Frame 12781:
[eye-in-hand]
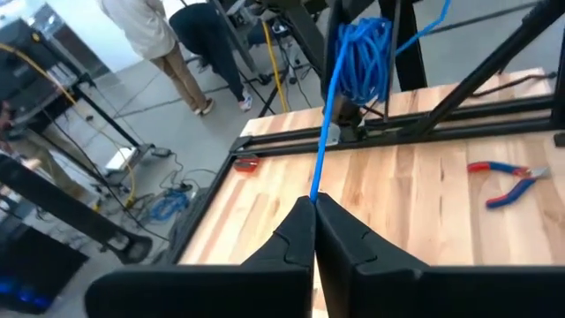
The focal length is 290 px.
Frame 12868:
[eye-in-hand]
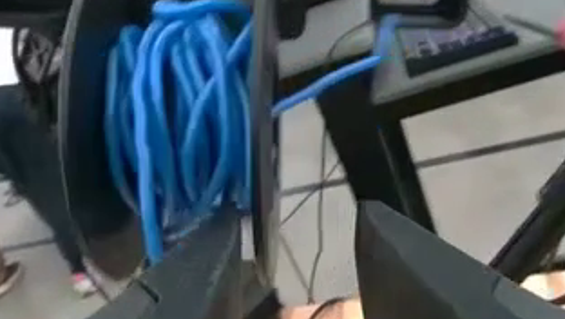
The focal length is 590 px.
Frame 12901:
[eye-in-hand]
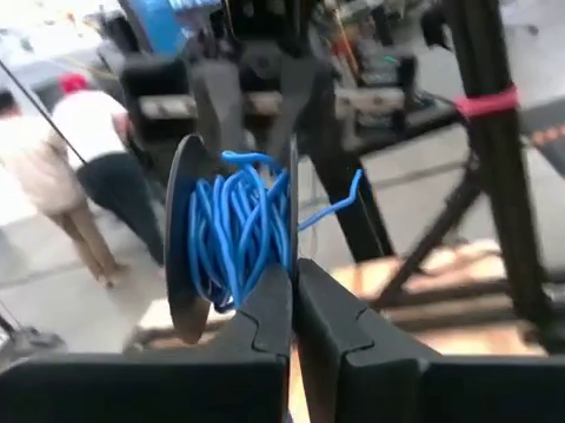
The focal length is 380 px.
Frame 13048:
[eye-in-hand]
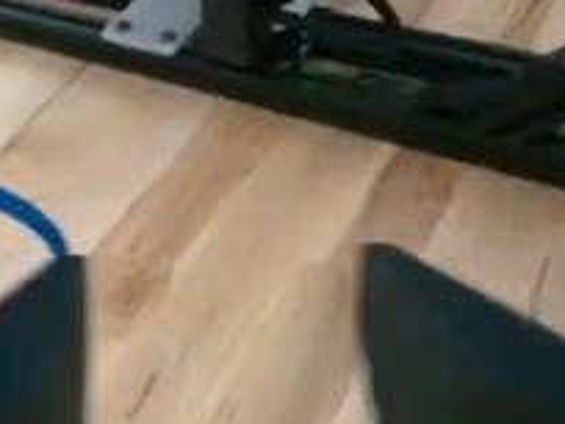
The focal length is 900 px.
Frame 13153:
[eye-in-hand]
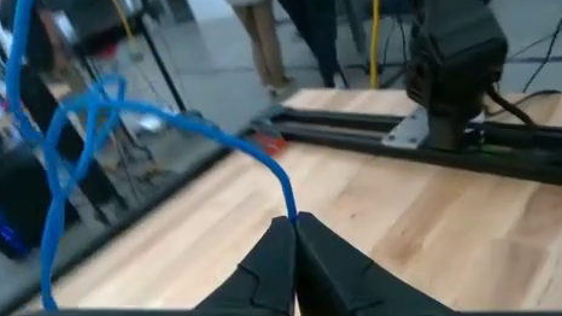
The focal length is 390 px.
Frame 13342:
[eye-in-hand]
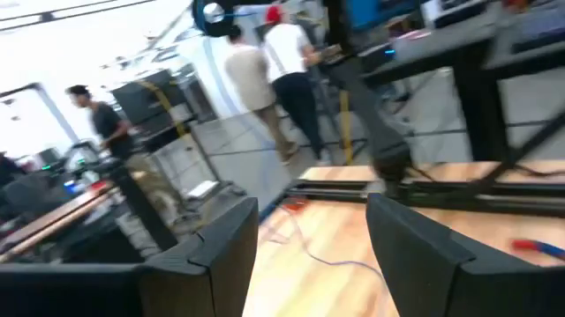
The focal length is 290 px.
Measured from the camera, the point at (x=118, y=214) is 8.7 feet away.
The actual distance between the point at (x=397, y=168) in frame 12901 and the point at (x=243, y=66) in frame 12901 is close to 8.4 feet.
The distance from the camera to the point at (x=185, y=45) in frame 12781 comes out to 7.8 feet.
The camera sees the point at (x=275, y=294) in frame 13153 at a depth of 0.2 feet.
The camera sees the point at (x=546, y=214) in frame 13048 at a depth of 1.4 feet.
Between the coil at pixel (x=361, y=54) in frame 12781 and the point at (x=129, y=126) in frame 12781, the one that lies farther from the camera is the point at (x=129, y=126) in frame 12781.
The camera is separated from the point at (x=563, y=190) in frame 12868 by 1.4 feet.
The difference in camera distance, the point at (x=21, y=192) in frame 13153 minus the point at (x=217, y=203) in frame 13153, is 5.6 feet.
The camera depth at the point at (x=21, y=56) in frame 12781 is 6.9 feet.
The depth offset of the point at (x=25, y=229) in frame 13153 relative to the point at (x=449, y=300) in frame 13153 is 6.6 feet.
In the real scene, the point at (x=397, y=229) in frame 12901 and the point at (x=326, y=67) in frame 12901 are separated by 6.4 feet, point to point.
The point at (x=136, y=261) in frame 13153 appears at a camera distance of 1.7 feet.
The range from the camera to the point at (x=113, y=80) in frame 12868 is 0.4 feet.
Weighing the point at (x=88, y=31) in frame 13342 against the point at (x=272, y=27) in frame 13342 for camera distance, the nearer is the point at (x=272, y=27) in frame 13342.
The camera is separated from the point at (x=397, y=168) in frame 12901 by 8.7 feet.
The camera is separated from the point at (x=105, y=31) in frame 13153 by 8.5 feet.
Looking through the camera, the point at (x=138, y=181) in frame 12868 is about 0.4 feet away.
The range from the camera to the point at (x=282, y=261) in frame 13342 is 2.1 feet.
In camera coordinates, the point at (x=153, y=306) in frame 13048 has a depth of 1.3 feet.
